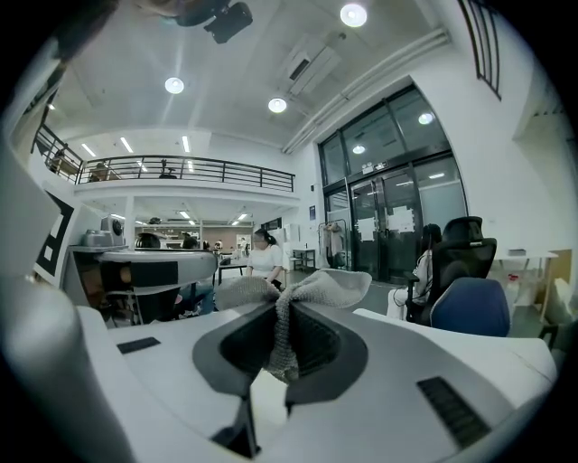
Question: How far is the spot at column 364, row 143 from where the picture was taken?
[A] 2.9 m
[B] 7.9 m
[C] 5.6 m
[D] 4.0 m
Answer: [A]

Question: Now find how far the spot at column 373, row 133 is from the spot at column 343, row 251.
[A] 5.2 m
[B] 3.2 m
[C] 8.3 m
[D] 13.4 m
Answer: [B]

Question: What is the true 3D distance from the spot at column 181, row 189 to the spot at column 364, row 143?
[A] 2.5 m
[B] 4.9 m
Answer: [B]

Question: Quick check: how far is the spot at column 247, row 131 from the spot at column 380, row 250?
[A] 2.5 m
[B] 5.4 m
Answer: [B]

Question: What's the depth of the spot at column 181, row 189 in this frame?
[A] 1.6 m
[B] 3.0 m
Answer: [B]

